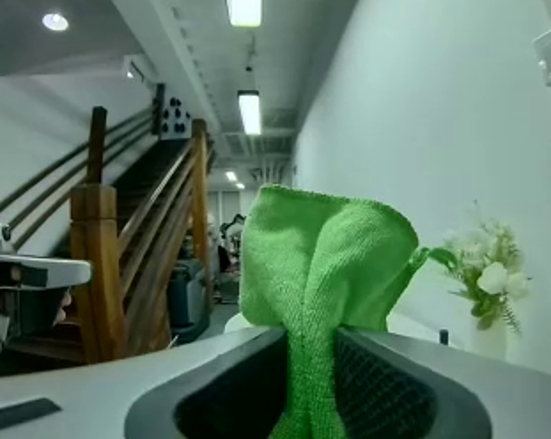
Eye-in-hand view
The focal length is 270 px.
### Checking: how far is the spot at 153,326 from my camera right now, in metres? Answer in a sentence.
In camera coordinates, the spot at 153,326 has a depth of 1.917 m.

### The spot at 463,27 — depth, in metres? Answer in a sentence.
Relative to the camera, the spot at 463,27 sits at a depth of 0.437 m.

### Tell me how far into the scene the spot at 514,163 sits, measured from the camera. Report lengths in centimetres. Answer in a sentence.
The camera is separated from the spot at 514,163 by 37.9 cm.

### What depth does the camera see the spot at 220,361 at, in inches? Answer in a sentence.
The spot at 220,361 appears at a camera distance of 3.1 in.

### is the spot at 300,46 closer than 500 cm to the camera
yes

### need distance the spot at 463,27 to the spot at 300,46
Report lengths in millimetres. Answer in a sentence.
Measured point to point, the spot at 463,27 and the spot at 300,46 are 1952 mm apart.

